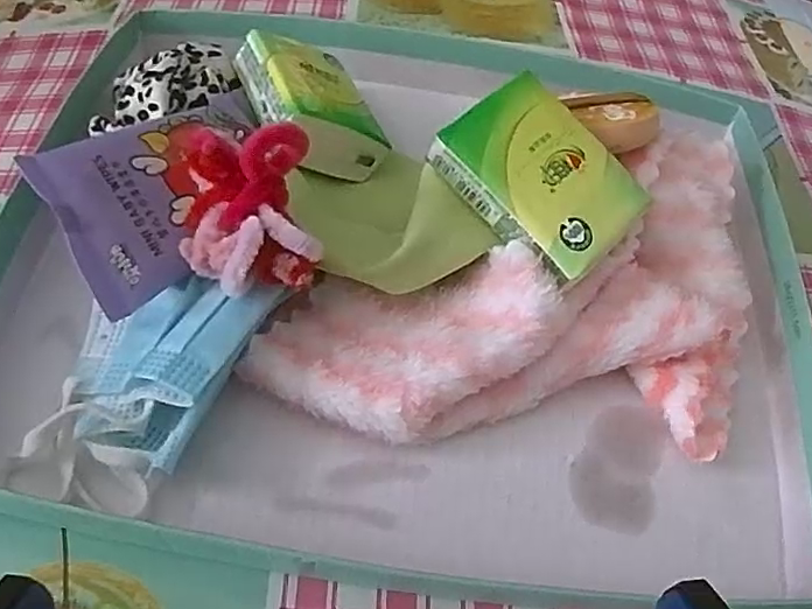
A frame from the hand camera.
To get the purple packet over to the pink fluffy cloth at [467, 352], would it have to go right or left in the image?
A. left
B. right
B
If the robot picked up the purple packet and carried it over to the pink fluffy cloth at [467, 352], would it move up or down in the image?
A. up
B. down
B
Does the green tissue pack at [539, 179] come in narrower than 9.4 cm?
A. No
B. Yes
B
